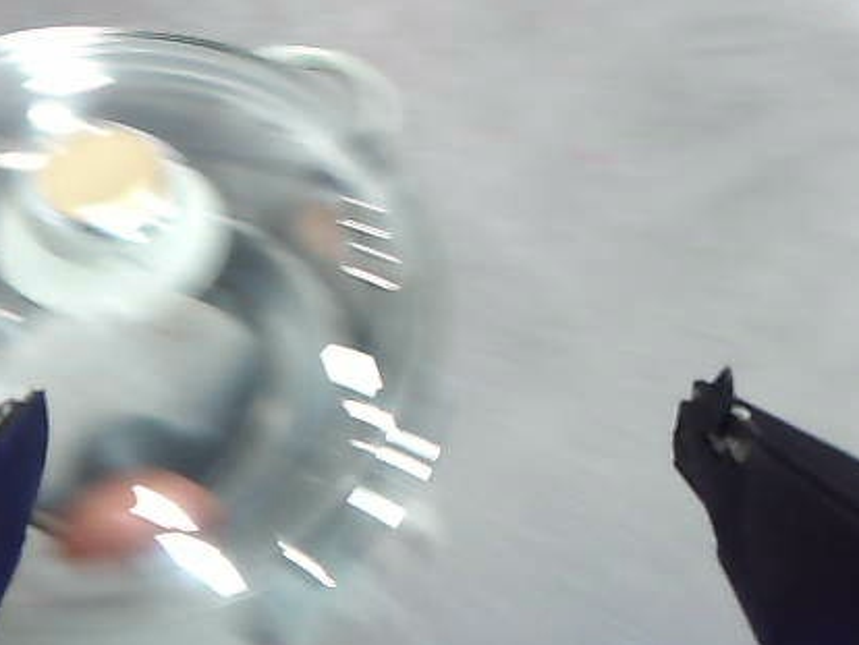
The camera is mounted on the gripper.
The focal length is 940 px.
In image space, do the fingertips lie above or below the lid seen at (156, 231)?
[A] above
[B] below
B
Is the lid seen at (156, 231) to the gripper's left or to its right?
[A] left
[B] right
A
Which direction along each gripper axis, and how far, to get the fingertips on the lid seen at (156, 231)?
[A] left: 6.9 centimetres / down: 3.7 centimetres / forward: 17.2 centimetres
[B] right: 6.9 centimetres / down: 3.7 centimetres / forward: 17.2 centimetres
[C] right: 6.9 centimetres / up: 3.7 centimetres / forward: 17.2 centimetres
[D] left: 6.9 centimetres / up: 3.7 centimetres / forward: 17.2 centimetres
A
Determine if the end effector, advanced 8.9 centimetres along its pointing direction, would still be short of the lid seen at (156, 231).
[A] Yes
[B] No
A
